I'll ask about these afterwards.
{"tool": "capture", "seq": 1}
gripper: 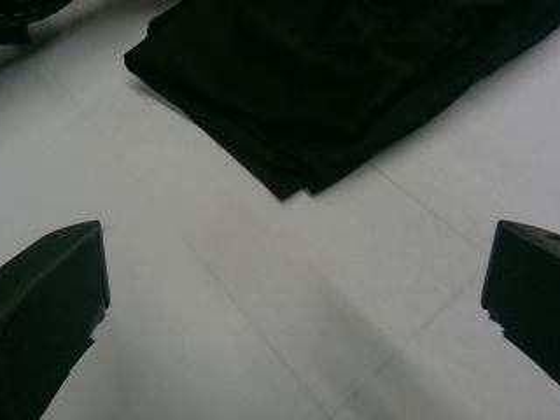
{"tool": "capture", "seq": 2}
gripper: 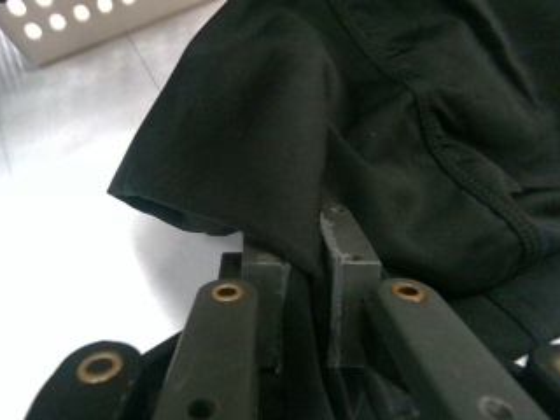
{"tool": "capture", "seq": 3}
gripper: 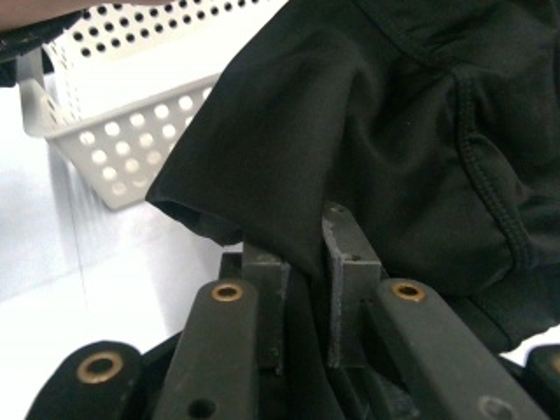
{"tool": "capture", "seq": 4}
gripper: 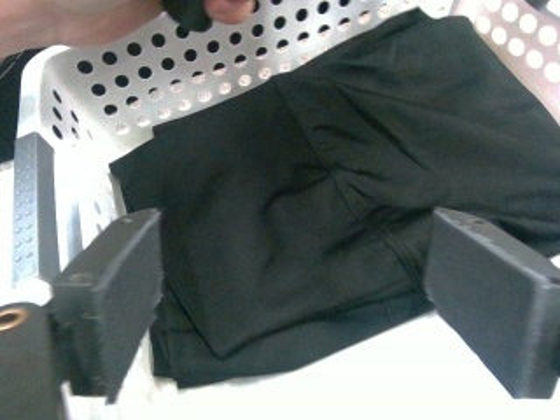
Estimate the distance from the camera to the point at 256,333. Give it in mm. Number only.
168
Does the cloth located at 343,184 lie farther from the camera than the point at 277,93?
no
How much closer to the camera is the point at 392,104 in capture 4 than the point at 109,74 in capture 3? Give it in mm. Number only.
131
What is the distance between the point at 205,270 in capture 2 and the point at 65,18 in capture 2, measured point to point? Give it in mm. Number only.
176
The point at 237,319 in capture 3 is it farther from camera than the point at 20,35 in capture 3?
no
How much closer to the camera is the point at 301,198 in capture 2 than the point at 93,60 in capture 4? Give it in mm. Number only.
127
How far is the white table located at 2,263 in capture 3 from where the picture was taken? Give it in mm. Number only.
246
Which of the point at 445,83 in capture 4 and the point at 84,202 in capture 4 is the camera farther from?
point at 445,83 in capture 4
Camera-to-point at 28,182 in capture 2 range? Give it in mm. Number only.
191
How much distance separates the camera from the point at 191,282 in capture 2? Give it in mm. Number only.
161
